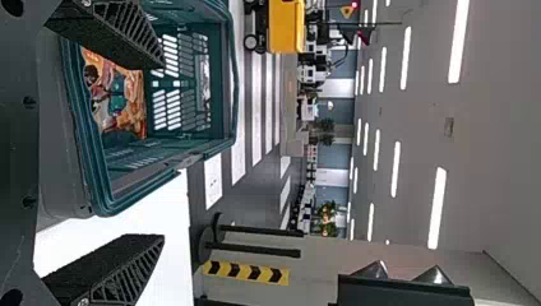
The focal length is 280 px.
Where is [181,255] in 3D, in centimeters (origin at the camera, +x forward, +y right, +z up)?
(61.9, -19.9, -23.4)

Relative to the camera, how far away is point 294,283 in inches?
93.95

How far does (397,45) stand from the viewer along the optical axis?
649.0 cm

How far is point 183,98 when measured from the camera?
1.486 feet

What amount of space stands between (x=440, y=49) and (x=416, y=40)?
125.8 centimetres

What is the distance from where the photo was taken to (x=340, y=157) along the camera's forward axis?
13.040 m

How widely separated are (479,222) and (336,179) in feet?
33.762

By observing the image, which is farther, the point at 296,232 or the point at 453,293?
the point at 296,232

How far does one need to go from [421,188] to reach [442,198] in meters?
0.790

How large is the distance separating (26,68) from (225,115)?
1.060ft

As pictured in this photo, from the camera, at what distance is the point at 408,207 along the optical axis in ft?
16.922

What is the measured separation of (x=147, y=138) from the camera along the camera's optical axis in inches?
18.28

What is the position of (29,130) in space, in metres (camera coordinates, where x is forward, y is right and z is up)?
(0.123, -0.108, 0.009)

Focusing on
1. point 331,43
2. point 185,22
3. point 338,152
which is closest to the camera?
point 185,22

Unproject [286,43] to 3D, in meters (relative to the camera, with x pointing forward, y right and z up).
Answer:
(3.459, 0.198, 1.353)

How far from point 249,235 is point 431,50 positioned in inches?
158.10

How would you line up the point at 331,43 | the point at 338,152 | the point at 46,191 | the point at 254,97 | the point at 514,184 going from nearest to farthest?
1. the point at 46,191
2. the point at 514,184
3. the point at 254,97
4. the point at 331,43
5. the point at 338,152

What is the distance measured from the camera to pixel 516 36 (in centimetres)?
246.7

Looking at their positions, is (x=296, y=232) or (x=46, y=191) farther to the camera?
(x=296, y=232)

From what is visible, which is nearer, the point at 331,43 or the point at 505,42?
the point at 505,42

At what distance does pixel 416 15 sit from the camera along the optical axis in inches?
205.18

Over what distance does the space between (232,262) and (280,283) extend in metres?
0.494

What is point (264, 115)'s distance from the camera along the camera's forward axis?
476.3 cm
